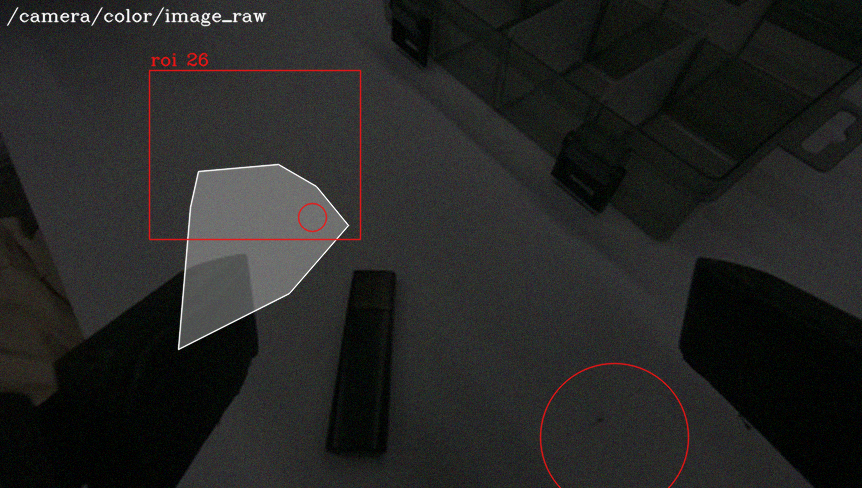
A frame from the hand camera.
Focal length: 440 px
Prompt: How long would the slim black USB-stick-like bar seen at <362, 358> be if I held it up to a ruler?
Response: The length of the slim black USB-stick-like bar seen at <362, 358> is about 60 mm.

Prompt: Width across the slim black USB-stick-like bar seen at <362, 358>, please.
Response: From the image, the width of the slim black USB-stick-like bar seen at <362, 358> is estimated at 16 mm.

